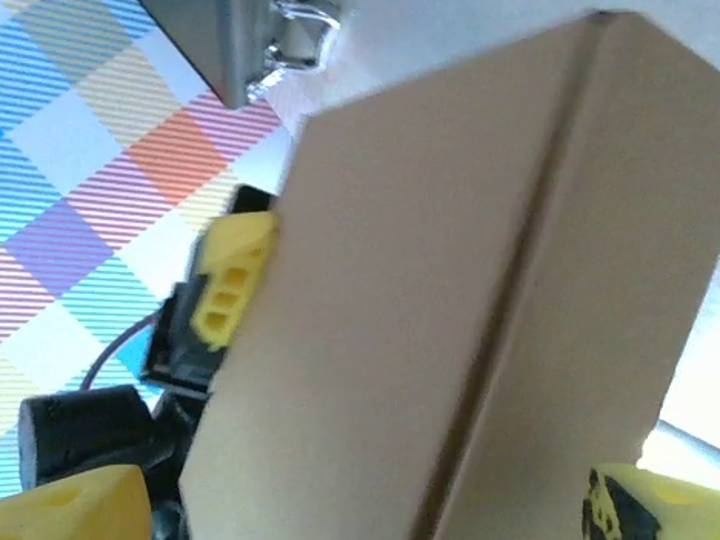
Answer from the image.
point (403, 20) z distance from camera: 0.332 metres
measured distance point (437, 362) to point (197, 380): 0.203 metres
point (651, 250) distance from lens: 0.108 metres
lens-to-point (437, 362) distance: 0.112 metres
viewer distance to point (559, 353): 0.105 metres
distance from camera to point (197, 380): 0.289 metres
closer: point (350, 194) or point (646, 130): Point (646, 130)
